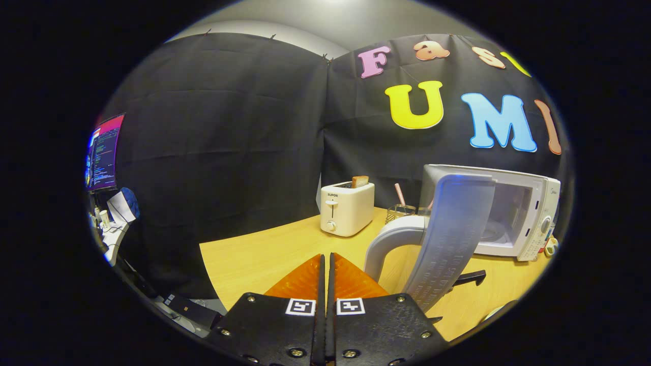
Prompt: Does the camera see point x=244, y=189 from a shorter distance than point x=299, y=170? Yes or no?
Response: yes

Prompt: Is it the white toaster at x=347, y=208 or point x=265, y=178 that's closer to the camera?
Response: the white toaster at x=347, y=208

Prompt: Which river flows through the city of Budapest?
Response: The Danube flows through the city of Budapest.

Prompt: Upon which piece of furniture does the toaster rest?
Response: On the wooden table.

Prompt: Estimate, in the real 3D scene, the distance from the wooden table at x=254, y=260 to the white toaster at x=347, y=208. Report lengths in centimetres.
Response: 30.0 centimeters

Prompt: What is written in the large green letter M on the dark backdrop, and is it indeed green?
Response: The large letter M is light blue rather than green, and nothing legible is written in it.

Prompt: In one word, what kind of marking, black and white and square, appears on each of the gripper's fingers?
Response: Fiducial

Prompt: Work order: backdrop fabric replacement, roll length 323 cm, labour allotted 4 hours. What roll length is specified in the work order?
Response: 323 cm

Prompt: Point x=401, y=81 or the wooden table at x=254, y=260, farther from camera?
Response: point x=401, y=81

